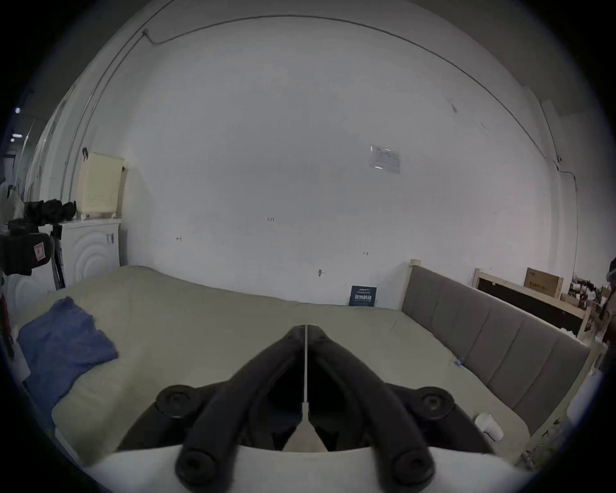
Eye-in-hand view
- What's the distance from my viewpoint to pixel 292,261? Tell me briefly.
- 1089 mm, roughly.
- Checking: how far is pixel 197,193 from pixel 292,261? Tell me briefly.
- About 758 mm, straight-line.
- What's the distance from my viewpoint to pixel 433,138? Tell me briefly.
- Its depth is about 1026 mm.
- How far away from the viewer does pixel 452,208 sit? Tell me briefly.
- About 1095 mm.
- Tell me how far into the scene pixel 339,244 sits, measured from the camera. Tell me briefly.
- Maybe 1094 mm.
